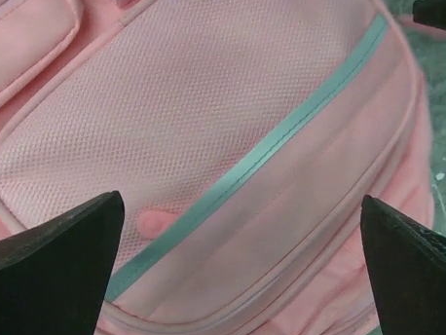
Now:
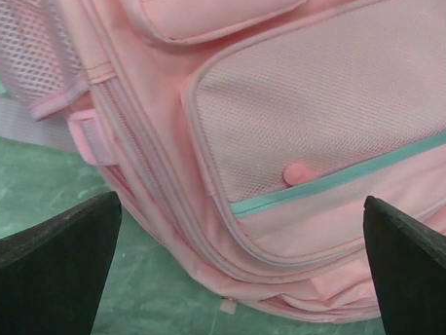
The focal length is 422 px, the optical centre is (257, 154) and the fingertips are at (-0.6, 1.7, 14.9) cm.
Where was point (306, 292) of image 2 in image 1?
out of view
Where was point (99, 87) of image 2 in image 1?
out of view
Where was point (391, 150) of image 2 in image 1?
[255, 145]
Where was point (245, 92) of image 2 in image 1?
[48, 159]
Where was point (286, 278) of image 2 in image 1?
out of view
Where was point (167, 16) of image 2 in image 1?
out of view
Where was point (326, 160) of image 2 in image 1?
[180, 192]
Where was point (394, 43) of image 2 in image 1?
[207, 22]
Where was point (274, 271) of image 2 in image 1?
out of view
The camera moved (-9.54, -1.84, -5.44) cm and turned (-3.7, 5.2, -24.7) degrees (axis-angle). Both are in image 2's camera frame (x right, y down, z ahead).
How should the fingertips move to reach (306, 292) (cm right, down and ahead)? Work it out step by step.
In image 1: out of view, so can't triangulate
Depth ≈ 30.1 cm
Right of the camera = (x − centre x) × depth ÷ focal length = (306 − 257) × 30.1 ÷ 422 = 3.5 cm
Down from the camera = (y − centre y) × depth ÷ focal length = (292 − 154) × 30.1 ÷ 422 = 9.8 cm
Offset = (right, down, depth) − fingertips = (3.5, 9.8, 30.1) − (-0.6, 1.7, 14.9) = (4.1, 8.1, 15.2) cm
Between the fingers? no
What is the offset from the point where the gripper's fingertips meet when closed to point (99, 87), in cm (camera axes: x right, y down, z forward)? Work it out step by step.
In image 1: out of view, so can't triangulate
Depth ≈ 21.9 cm
Right of the camera = (x − centre x) × depth ÷ focal length = (99 − 257) × 21.9 ÷ 422 = -8.2 cm
Down from the camera = (y − centre y) × depth ÷ focal length = (87 − 154) × 21.9 ÷ 422 = -3.5 cm
Offset = (right, down, depth) − fingertips = (-8.2, -3.5, 21.9) − (-0.6, 1.7, 14.9) = (-7.6, -5.2, 7.0) cm
Between the fingers? no
